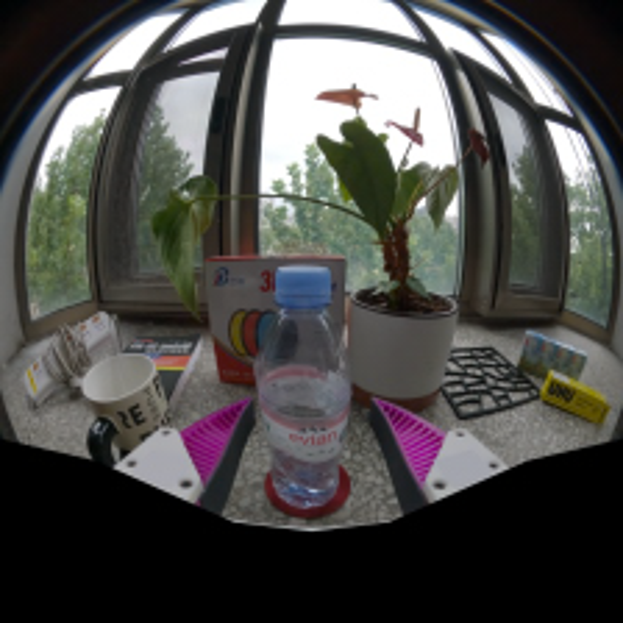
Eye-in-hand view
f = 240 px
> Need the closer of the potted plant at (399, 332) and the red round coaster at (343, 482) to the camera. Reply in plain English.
The red round coaster, I think.
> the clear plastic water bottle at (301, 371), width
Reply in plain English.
Maybe 5.5 centimetres.
